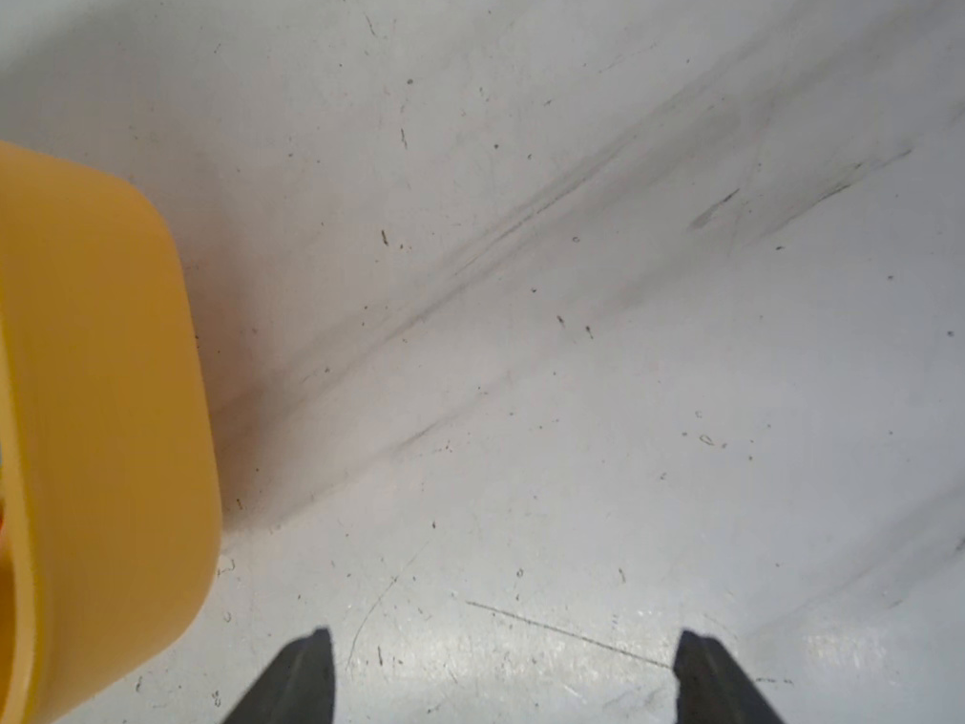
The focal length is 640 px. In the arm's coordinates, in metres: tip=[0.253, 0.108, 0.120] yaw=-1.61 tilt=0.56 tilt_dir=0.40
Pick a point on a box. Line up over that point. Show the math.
Box: at (85, 348)
Spot straight below the gripper: (601, 497)
Offset right in the picture ≈ -0.122 m
Offset up in the picture ≈ 0.042 m
Picture right, in the arm's axes = (cos(yaw), sin(yaw)) = (cos(-1.61), sin(-1.61)) = (-0.039, -0.999)
Picture up, in the arm's axes = (-sin(yaw), cos(yaw)) = (0.999, -0.039)
Move = offset right × picture right + offset up × picture up = -0.122 × (-0.039, -0.999) + 0.042 × (0.999, -0.039) = (0.047, 0.120) m
Goal = tip + move = (0.253, 0.108) + (0.047, 0.120) = (0.300, 0.228) m
Distance to move = √(0.047² + 0.120²) = 0.129 m
Lined up to begin with (within 0.02 m)? 0.129 ≥ 0.02, so no
